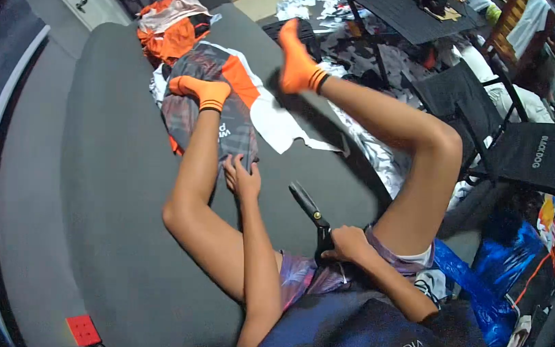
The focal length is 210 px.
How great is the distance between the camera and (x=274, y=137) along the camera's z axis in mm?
590

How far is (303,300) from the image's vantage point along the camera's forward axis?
345 mm

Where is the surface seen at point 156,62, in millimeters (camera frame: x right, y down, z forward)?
(-546, -495, 730)

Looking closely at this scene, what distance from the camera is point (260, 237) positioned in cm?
42.8

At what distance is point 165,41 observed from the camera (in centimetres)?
66.6

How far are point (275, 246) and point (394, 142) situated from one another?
1.234 feet

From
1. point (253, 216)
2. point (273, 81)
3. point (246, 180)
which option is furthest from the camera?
point (273, 81)

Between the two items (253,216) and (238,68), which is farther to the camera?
(238,68)

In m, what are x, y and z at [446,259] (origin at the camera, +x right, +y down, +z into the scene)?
(0.507, 0.262, 0.438)

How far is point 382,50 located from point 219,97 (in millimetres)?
1028

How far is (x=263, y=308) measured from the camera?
325 millimetres

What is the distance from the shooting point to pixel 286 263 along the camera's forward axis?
0.459 m

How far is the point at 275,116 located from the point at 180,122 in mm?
326

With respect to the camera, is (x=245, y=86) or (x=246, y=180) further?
(x=245, y=86)

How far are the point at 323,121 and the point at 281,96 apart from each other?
0.493 feet

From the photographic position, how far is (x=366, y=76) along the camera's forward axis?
0.993m

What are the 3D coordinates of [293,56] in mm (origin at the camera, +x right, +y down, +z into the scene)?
(41, -309, 489)

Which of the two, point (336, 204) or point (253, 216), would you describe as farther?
point (336, 204)

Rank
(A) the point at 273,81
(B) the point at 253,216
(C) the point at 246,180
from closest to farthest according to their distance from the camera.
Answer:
(B) the point at 253,216 → (C) the point at 246,180 → (A) the point at 273,81

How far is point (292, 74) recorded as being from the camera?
0.511m

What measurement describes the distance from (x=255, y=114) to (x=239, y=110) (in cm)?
5.9

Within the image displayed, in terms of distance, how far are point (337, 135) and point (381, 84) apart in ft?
2.317

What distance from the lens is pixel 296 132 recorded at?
58.1cm
